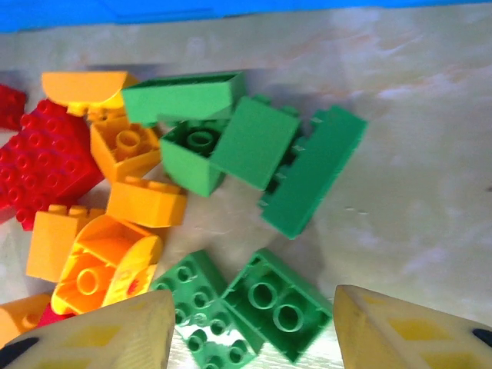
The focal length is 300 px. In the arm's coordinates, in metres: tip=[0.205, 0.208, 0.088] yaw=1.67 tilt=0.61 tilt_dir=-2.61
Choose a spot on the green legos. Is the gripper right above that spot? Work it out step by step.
Green legos: pixel (270, 296)
Going straight down, the gripper lands at: (286, 270)
Offset right in the picture: about -0.009 m
Offset up in the picture: about -0.014 m
Picture right, in the arm's axes = (cos(yaw), sin(yaw)) = (cos(1.67), sin(1.67)) = (-0.099, 0.995)
Picture up, in the arm's axes = (-sin(yaw), cos(yaw)) = (-0.995, -0.099)
Move = offset right * picture right + offset up * picture up = -0.009 * (-0.099, 0.995) + (-0.014) * (-0.995, -0.099) = (0.015, -0.008) m
Target = tip + move = (0.205, 0.208) + (0.015, -0.008) = (0.220, 0.200) m
Length of the move = sqrt(0.015^2 + (-0.008)^2) = 0.017 m
Lined up (within 0.02 m)? 0.017 < 0.02, so yes
